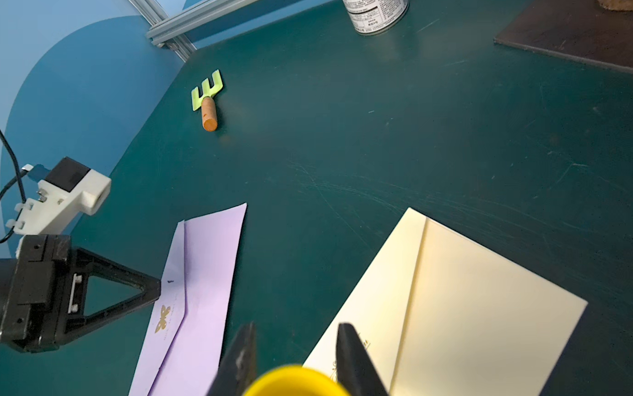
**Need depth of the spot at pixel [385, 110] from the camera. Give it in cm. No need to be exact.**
33cm

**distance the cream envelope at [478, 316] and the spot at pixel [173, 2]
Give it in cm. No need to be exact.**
78cm

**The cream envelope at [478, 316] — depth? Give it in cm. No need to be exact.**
21cm

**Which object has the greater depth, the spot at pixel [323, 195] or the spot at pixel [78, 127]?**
the spot at pixel [78, 127]

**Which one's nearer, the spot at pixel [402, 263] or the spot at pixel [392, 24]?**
the spot at pixel [402, 263]

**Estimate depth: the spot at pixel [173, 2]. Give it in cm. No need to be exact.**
64cm

